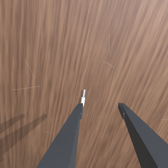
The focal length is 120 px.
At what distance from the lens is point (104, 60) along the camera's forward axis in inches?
8.51

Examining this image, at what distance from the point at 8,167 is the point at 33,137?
0.13m

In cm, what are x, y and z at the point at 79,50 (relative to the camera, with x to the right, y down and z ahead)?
(-0.8, -5.9, 21.1)

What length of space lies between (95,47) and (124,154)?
0.28 m

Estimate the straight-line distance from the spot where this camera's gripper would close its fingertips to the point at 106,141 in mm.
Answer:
201

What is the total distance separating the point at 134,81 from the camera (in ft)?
0.75

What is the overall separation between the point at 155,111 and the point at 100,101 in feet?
0.41

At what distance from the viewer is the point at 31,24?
0.648 ft

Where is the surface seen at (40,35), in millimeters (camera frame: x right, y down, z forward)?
(-75, -82, 204)

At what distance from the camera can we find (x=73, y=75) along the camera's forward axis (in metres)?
0.23

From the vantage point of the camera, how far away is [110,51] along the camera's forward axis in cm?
21.0

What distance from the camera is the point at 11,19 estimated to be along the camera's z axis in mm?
196

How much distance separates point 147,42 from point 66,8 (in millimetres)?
148

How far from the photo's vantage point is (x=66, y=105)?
252 millimetres

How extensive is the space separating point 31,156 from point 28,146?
0.04m

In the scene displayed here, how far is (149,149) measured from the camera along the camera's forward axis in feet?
0.21

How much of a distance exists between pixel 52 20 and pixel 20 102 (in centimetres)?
17.4

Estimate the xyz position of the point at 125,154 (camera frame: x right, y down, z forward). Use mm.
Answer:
(108, 183, 302)

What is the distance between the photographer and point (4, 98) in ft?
0.82
